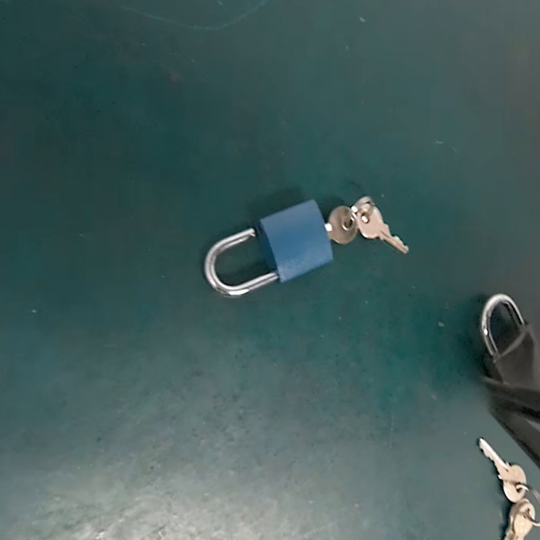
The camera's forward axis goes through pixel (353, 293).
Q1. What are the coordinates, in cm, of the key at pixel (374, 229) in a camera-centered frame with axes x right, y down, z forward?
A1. [1.2, -2.1, 22.6]

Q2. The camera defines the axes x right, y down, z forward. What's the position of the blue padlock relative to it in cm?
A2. [-1.9, -1.6, 20.0]

